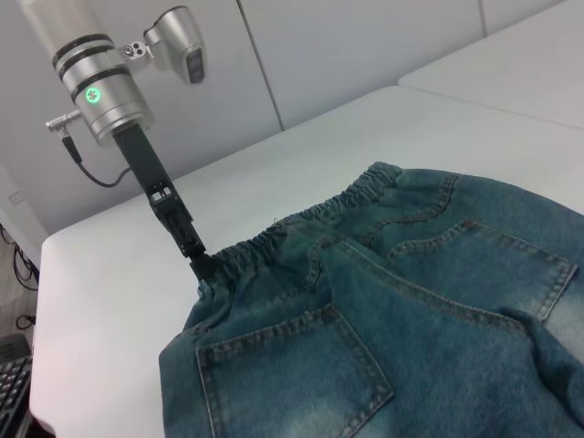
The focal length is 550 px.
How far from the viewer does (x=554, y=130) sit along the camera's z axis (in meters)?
0.612

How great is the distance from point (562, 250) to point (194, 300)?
33.1cm

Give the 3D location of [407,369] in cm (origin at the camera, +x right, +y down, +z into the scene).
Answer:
(7.1, 9.7, 36.2)

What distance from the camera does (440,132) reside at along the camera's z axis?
2.327 feet

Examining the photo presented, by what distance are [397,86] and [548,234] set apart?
0.590 m

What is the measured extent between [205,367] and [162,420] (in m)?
0.048

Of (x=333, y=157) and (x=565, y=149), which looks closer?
(x=565, y=149)

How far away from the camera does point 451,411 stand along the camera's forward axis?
0.325 metres

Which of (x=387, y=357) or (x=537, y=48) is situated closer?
(x=387, y=357)

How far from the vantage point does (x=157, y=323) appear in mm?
532

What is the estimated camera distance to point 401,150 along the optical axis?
2.309 feet

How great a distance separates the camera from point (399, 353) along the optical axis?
374mm

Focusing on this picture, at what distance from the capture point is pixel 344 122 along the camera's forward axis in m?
0.864

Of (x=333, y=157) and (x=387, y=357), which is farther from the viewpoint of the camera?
(x=333, y=157)

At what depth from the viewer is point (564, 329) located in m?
0.360

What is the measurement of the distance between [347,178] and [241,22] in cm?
33.4

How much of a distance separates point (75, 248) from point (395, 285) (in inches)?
20.13

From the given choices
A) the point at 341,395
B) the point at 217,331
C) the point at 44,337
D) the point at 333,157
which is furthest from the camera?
the point at 333,157

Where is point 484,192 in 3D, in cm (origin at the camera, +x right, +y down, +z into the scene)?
(17.3, -2.5, 51.4)

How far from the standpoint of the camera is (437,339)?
370mm

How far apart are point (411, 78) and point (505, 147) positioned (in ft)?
1.237

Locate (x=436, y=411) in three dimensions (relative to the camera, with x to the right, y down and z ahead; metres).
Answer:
(0.082, 0.113, 0.329)

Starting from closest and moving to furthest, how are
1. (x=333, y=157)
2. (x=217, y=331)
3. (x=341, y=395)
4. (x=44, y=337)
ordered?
(x=341, y=395)
(x=217, y=331)
(x=44, y=337)
(x=333, y=157)
